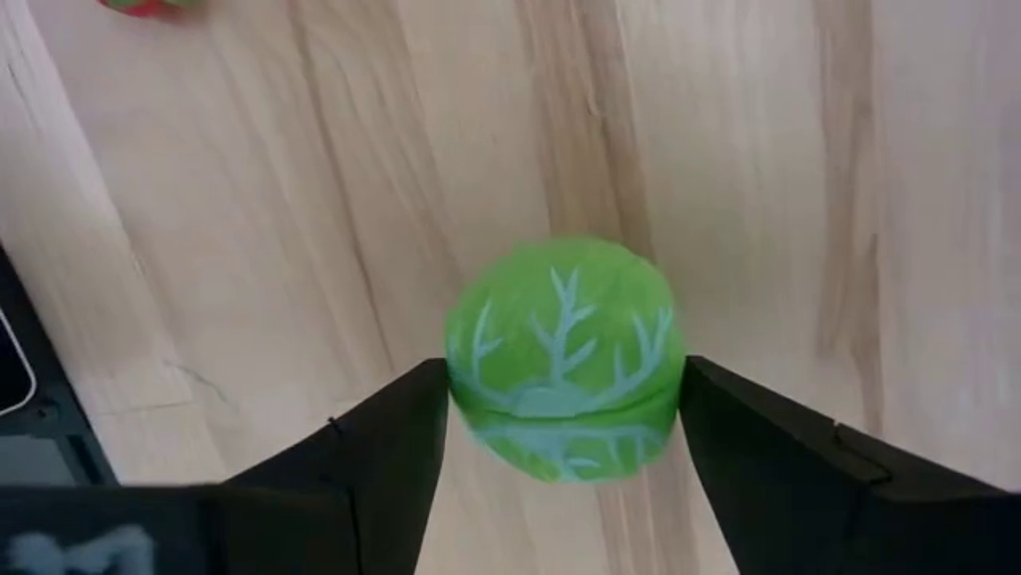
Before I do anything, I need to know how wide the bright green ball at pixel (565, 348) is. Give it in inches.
1.7 in
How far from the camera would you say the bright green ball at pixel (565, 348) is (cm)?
9.2 cm
